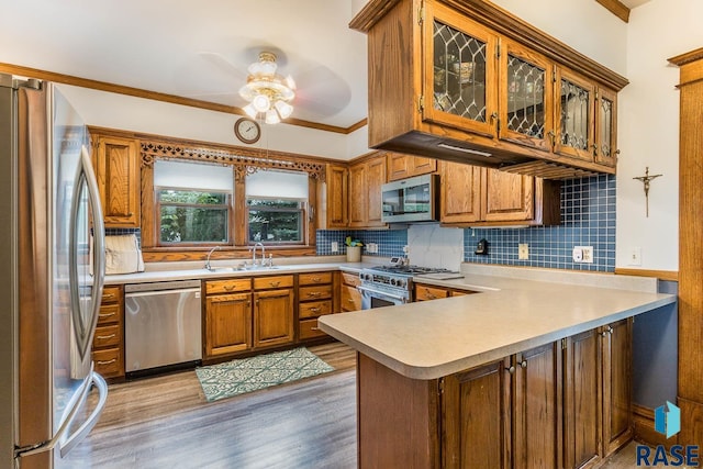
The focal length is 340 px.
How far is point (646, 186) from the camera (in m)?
2.158
